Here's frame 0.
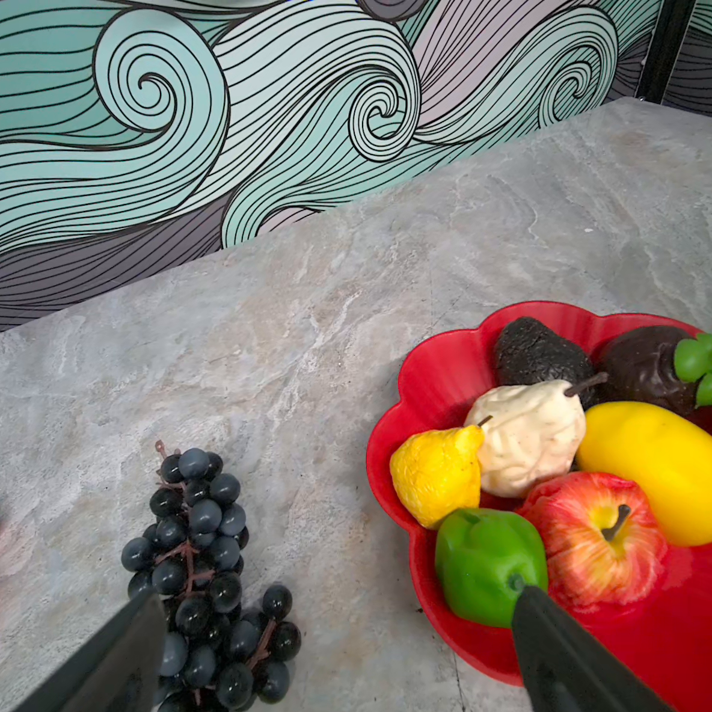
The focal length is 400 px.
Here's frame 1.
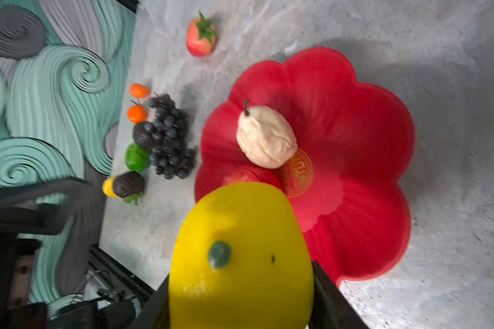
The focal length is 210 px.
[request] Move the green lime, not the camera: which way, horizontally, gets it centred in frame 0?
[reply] left
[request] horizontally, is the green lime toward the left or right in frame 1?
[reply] left
